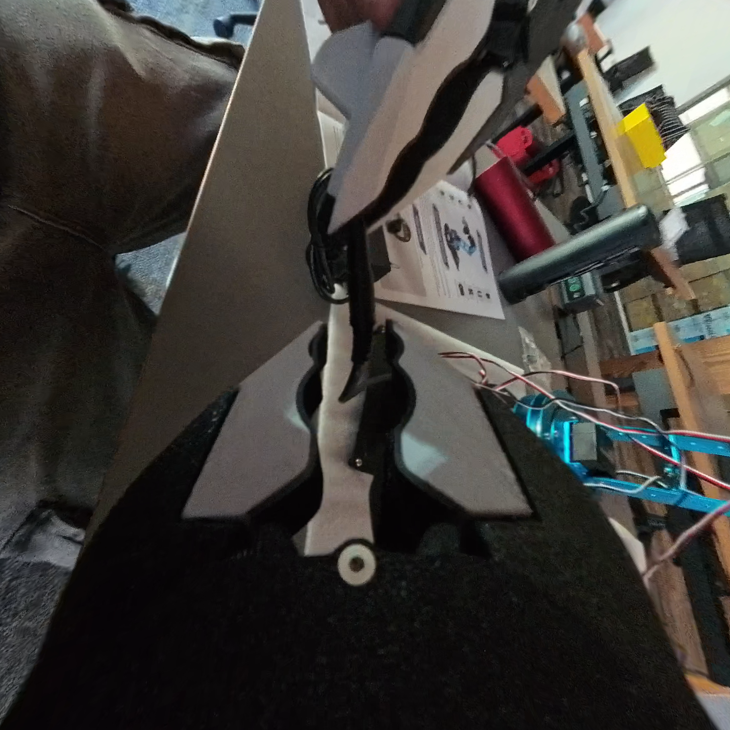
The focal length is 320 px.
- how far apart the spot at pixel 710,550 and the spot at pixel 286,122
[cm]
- 147.8 centimeters
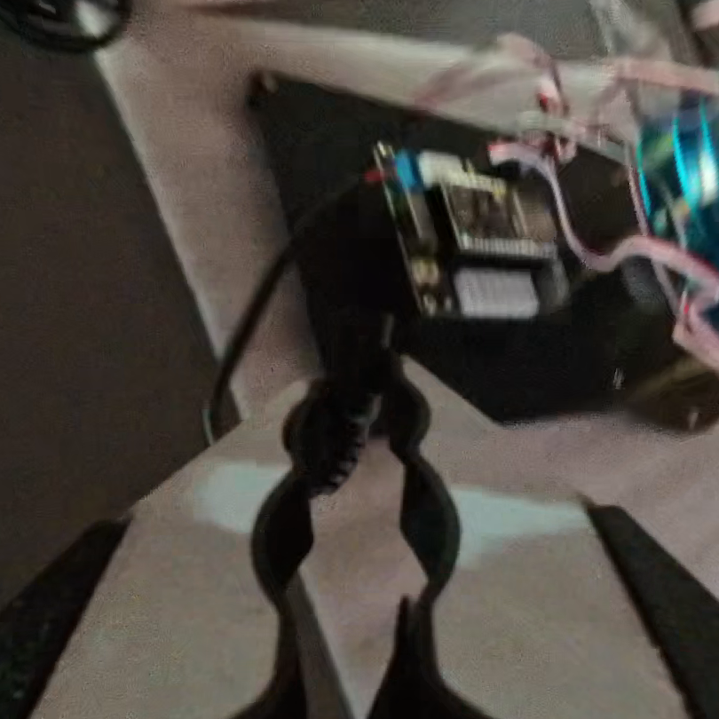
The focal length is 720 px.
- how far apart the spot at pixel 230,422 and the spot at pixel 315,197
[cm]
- 8.6 centimeters
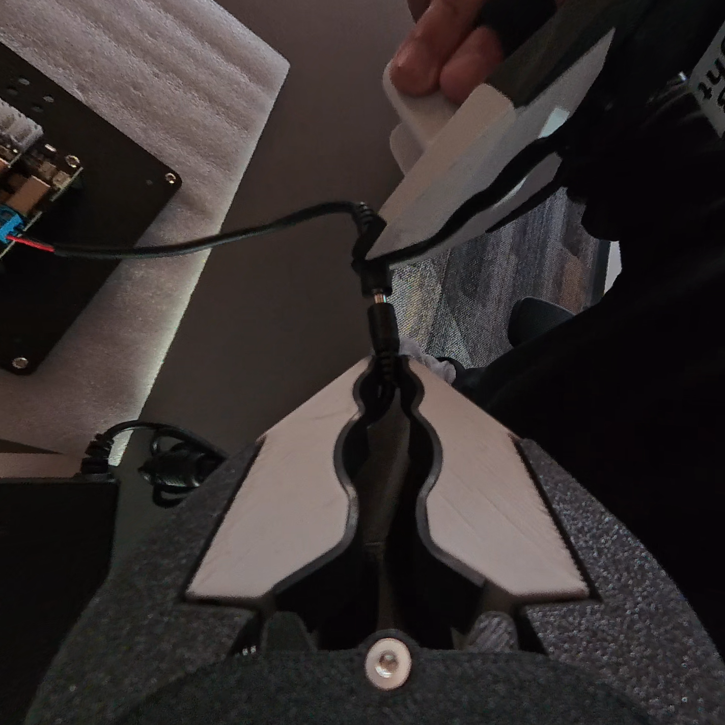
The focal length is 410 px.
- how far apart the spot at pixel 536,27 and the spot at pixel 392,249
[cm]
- 7.9 centimeters
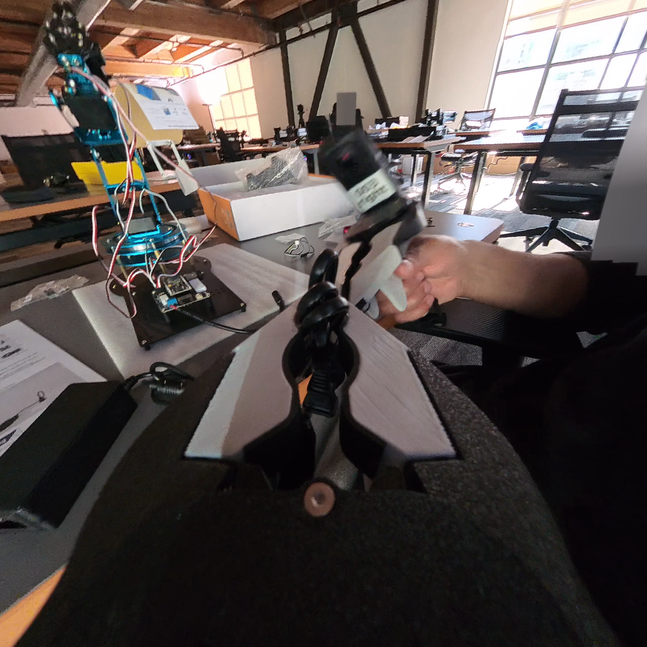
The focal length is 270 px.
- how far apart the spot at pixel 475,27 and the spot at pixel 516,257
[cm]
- 701.0 centimeters
